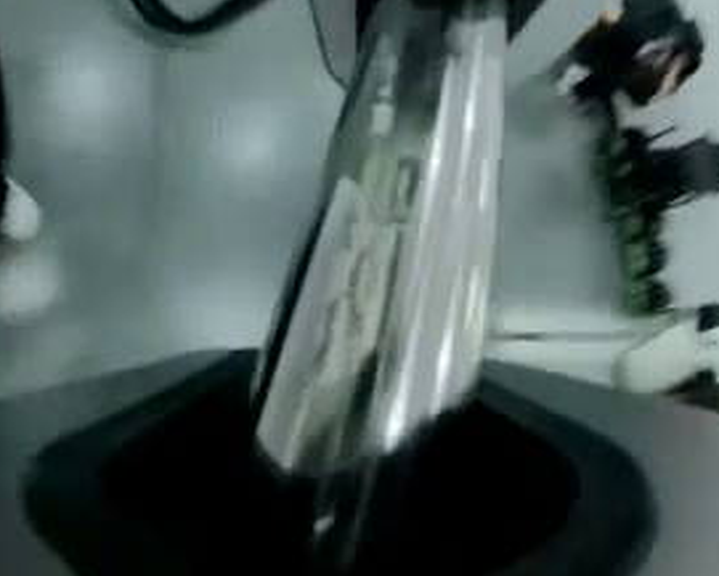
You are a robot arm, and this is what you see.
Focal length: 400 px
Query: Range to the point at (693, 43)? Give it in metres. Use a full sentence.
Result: The point at (693, 43) lies at roughly 2.4 metres from the camera.
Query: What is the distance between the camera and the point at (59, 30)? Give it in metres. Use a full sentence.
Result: The range from the camera to the point at (59, 30) is 0.7 metres.
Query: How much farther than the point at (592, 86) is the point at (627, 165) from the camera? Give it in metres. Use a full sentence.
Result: The depth gap between the point at (592, 86) and the farther point at (627, 165) is 0.5 metres.
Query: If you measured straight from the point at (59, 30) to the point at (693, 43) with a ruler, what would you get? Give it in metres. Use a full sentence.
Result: Between the point at (59, 30) and the point at (693, 43), the distance is 4.2 metres.
